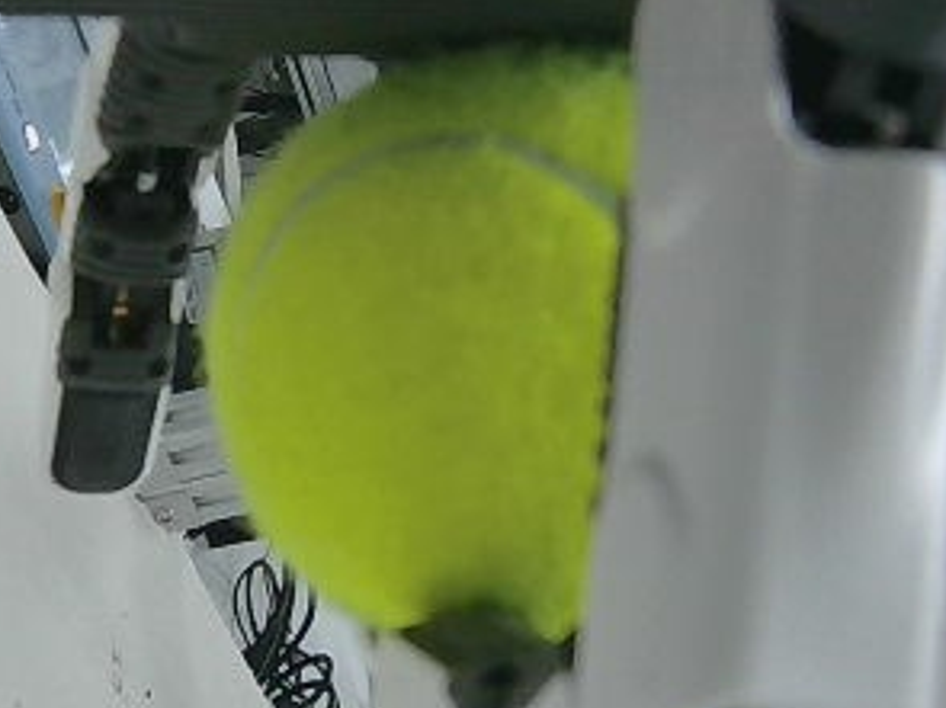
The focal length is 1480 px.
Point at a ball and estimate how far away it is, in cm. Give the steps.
Location: (408, 321)
Edges: (380, 625), (437, 57)
Apparent span = sqrt((437 - 380)**2 + (625 - 57)**2) = 571 px
True span ~ 4.6 cm
Depth = focal length * true span / apparent span = 1480 * 4.6 / 571 = 11.9 cm
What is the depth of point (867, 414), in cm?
7.7
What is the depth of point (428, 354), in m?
0.114
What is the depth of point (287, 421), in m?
0.122
